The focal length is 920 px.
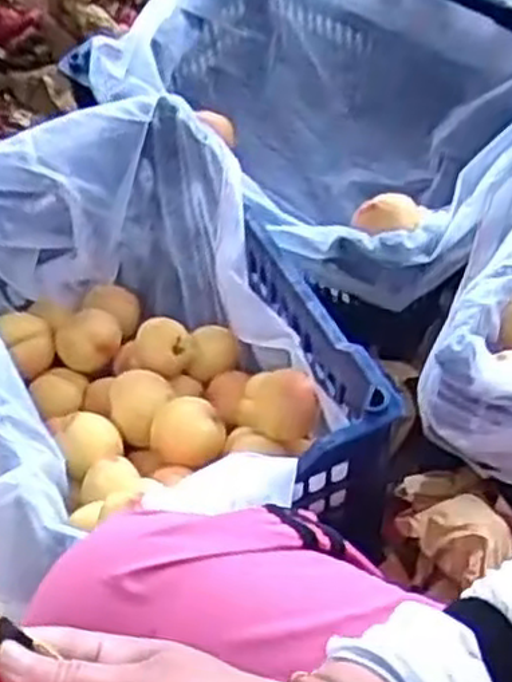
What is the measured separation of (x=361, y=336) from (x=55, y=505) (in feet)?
1.519

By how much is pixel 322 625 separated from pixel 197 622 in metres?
0.064

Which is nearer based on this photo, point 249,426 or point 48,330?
point 249,426

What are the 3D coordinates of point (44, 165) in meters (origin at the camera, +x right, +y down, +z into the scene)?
(-0.202, -0.164, 0.916)

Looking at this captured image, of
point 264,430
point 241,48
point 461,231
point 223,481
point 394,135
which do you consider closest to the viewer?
point 223,481

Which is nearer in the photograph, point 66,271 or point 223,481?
point 223,481

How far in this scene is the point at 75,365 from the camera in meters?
0.987

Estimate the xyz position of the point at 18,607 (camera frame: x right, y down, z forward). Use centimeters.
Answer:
(-18.4, 20.5, 68.6)

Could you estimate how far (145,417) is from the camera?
0.883 m

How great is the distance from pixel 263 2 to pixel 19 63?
1.237ft

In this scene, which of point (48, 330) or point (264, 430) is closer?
point (264, 430)

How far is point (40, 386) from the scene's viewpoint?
971 mm

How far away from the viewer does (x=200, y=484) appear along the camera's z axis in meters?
0.711

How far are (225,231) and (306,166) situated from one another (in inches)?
12.65

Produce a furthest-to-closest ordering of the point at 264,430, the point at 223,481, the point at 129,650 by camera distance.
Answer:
the point at 264,430, the point at 223,481, the point at 129,650

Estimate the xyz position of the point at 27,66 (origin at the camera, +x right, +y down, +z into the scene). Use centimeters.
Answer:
(-32.7, -38.6, 139.0)

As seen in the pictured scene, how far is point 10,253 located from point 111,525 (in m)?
0.551

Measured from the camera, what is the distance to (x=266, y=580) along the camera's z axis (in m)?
0.464

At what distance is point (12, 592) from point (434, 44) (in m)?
0.783

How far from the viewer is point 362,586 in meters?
0.485

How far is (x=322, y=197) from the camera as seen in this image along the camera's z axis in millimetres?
1176

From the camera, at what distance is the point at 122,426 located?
2.927ft

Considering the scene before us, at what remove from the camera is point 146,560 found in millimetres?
449
